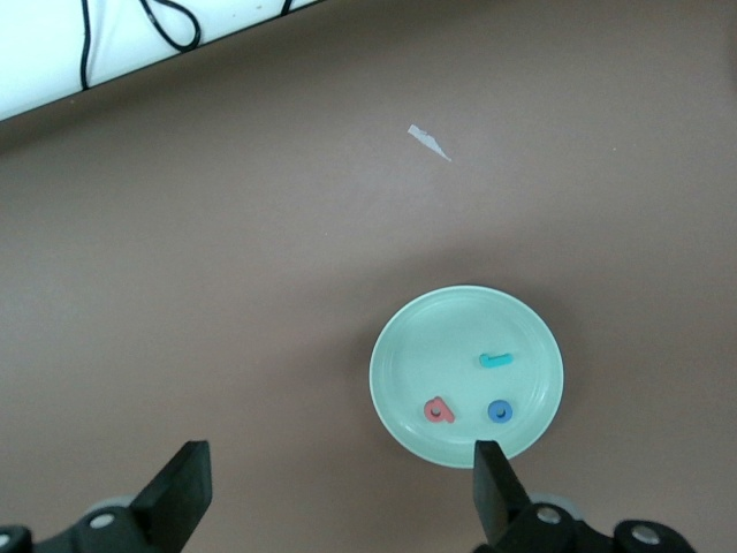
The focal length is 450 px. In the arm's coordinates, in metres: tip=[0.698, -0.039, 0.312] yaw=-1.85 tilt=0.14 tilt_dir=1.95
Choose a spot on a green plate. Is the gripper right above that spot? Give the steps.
Green plate: at (438, 347)
Spot straight below the gripper: (395, 287)
Gap right in the picture ~ 0.044 m
Gap up in the picture ~ -0.063 m
Picture right, in the arm's axes = (cos(yaw), sin(yaw)) = (cos(-1.85), sin(-1.85)) = (-0.276, -0.961)
Picture up, in the arm's axes = (-sin(yaw), cos(yaw)) = (0.961, -0.276)
Move = gap right * picture right + gap up * picture up = 0.044 * (-0.276, -0.961) + (-0.063) * (0.961, -0.276) = (-0.073, -0.025) m
Goal = tip + move = (0.698, -0.039) + (-0.073, -0.025) = (0.625, -0.064) m
Distance to move = sqrt((-0.073)**2 + (-0.025)**2) = 0.077 m
Lined up (within 0.02 m)? 0.077 >= 0.02, so no
